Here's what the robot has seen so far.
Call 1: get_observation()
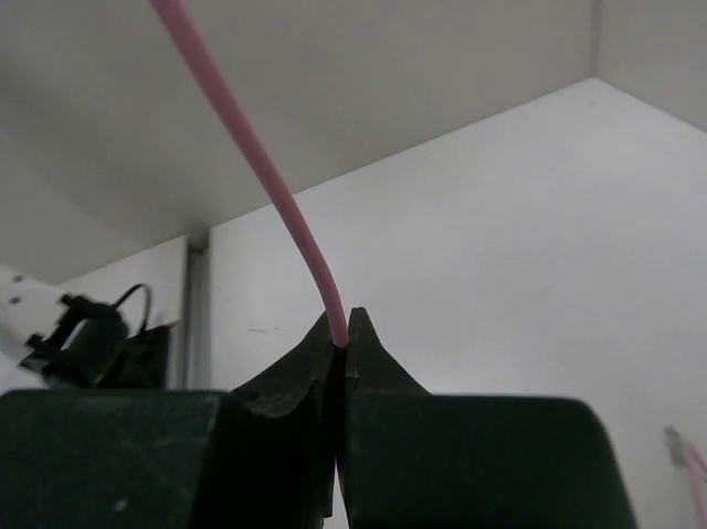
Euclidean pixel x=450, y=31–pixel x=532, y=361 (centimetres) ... 48.6
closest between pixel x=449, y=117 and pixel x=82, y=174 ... pixel x=82, y=174
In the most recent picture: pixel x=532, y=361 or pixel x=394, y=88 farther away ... pixel x=394, y=88
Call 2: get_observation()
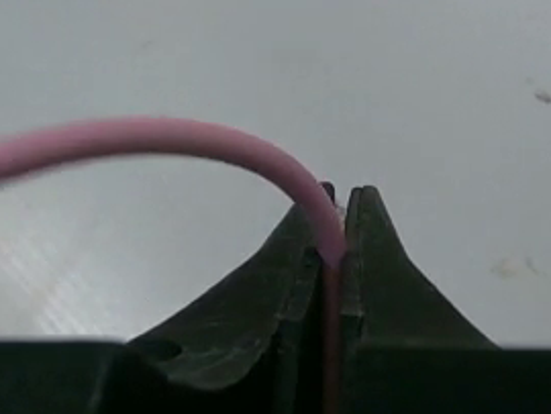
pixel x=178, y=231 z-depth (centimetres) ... 47.6
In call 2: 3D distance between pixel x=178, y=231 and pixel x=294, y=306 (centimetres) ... 39.0
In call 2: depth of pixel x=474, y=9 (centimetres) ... 54.3
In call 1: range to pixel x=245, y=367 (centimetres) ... 49.7
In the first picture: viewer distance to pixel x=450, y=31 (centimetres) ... 62.8
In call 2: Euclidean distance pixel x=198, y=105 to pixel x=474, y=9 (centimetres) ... 20.4
